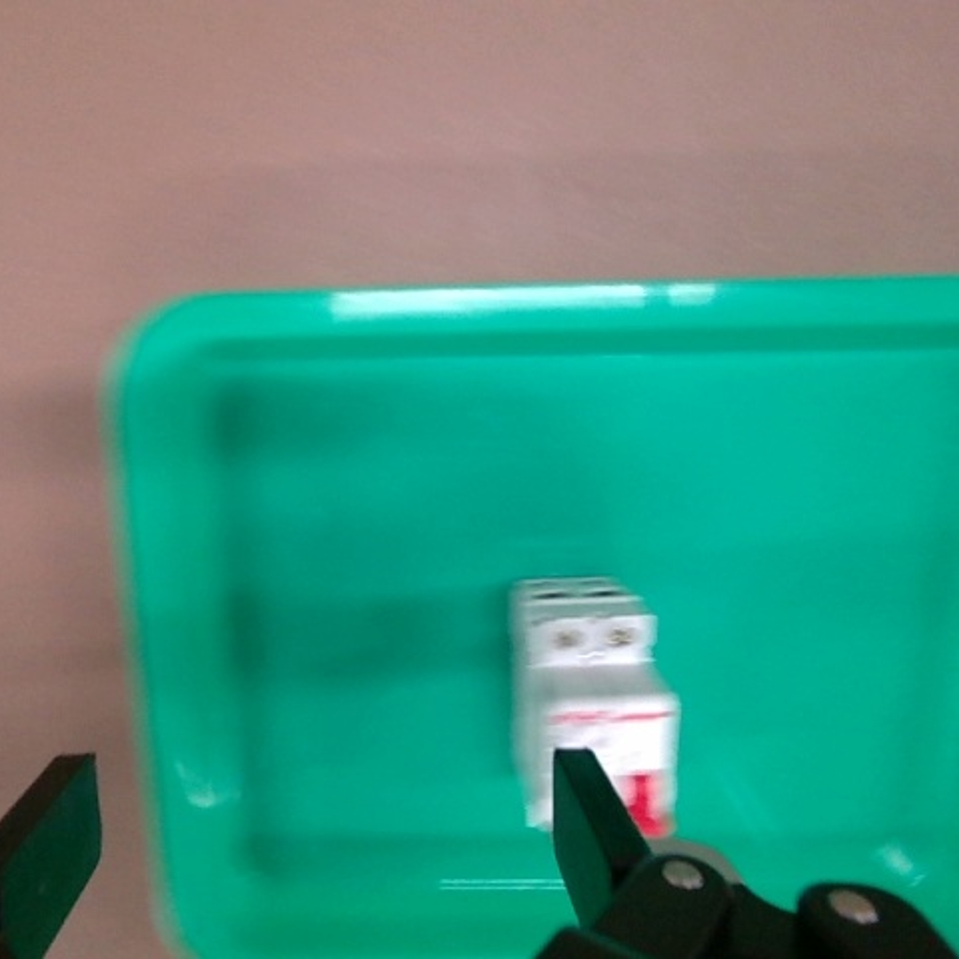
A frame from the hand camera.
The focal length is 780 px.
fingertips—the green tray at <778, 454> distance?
20.1 cm

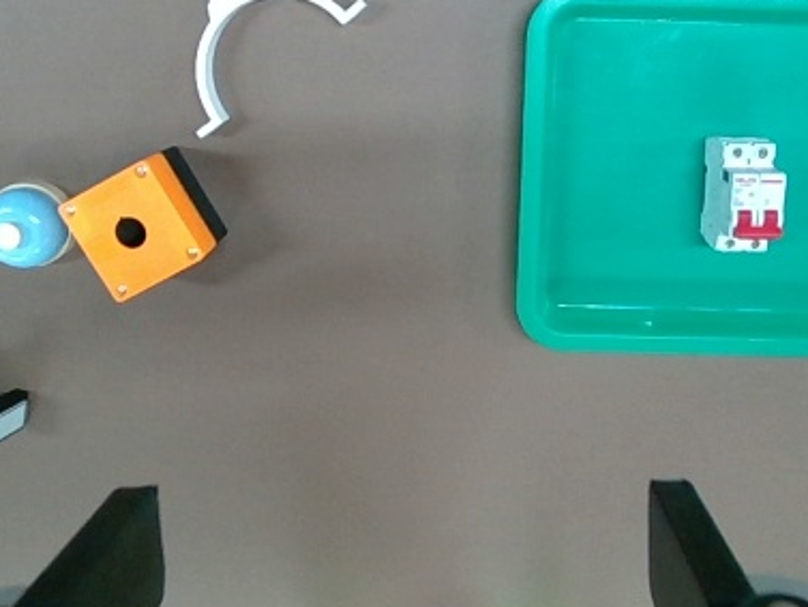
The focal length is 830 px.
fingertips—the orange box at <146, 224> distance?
44.4 cm

